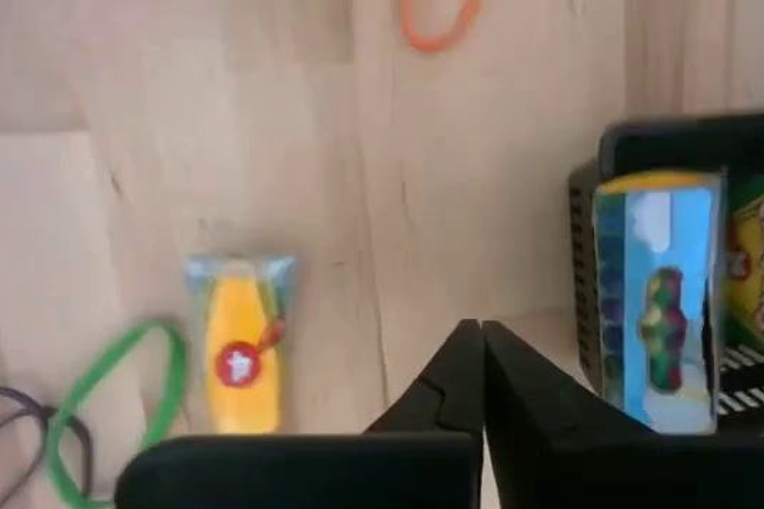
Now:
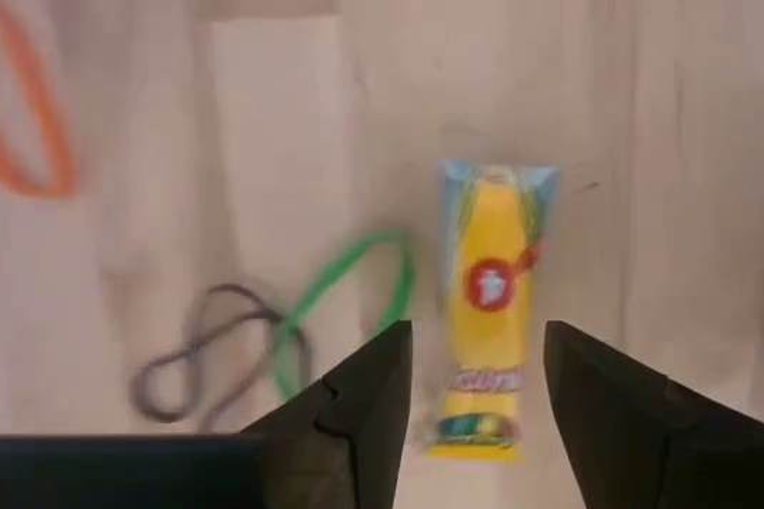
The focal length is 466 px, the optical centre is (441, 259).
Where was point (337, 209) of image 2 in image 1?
[106, 303]
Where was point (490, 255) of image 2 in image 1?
[234, 339]
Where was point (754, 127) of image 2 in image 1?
[465, 208]
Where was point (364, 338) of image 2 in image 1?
[148, 417]
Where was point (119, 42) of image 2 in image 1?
out of view
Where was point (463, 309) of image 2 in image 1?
[218, 388]
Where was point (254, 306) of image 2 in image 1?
[22, 405]
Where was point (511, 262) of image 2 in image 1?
[254, 343]
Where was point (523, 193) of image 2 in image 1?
[260, 283]
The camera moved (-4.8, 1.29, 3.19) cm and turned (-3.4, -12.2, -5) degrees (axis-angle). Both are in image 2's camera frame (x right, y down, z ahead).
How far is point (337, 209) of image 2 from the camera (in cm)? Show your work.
Match in image 1: (106, 303)
Lens distortion: small
Corrected for the turn = (106, 303) rotated by (3.4, 12.2, 5) degrees = (238, 250)
Parallax in x = 238 - 337 = -99 px
Pixels from centre = 238 - 441 = -203 px
Depth = (focal length * move right - pixels from centre * move ahead) / parallax = (466 * (-4.8) - (-203) * 3.19) / (-99) = (-2236.8 - (-647.57)) / (-99) = -1589.23 / (-99) = 16.1 cm
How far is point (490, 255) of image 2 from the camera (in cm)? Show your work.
Match in image 1: (234, 339)
Lens distortion: small
Corrected for the turn = (234, 339) rotated by (3.4, 12.2, 5) degrees = (341, 294)
Parallax in x = 341 - 490 = -149 px
Pixels from centre = 341 - 441 = -100 px
Depth = (focal length * move right - pixels from centre * move ahead) / parallax = (466 * (-4.8) - (-100) * 3.19) / (-149) = (-2236.8 - (-319)) / (-149) = -1917.8 / (-149) = 12.9 cm
